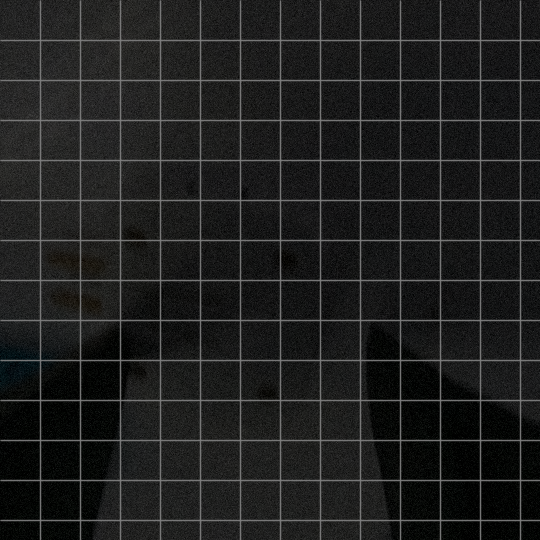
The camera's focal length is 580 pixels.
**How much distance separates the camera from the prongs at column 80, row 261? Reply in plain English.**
The camera is 15.5 centimetres from the prongs at column 80, row 261.

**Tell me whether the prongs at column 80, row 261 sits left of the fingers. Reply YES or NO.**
YES

